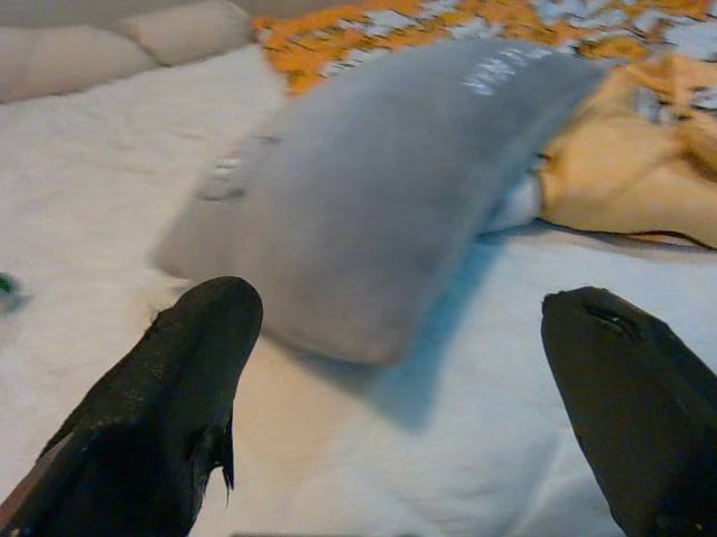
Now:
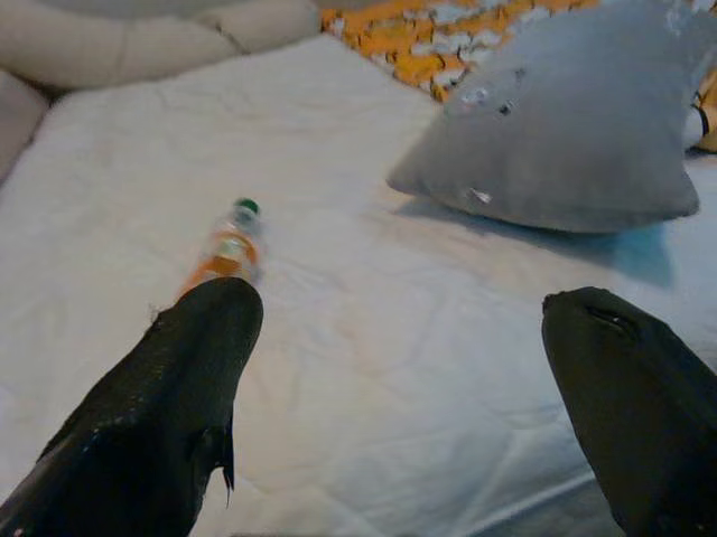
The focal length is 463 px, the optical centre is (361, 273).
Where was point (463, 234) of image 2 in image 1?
hidden
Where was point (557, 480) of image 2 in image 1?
out of view
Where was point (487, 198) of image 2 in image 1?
hidden
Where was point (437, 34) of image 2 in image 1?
[356, 49]
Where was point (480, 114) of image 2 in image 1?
[219, 192]
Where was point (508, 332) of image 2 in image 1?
hidden
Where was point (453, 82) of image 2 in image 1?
hidden
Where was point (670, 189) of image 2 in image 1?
[370, 327]
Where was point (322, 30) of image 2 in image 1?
[251, 41]
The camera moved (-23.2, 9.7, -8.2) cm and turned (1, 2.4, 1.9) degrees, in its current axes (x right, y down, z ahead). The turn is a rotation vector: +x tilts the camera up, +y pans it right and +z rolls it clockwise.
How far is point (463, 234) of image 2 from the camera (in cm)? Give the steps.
Match in image 1: hidden, so can't triangulate
Depth: about 47.1 cm
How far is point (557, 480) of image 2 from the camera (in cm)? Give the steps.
Match in image 1: out of view, so can't triangulate
Depth: about 35.3 cm
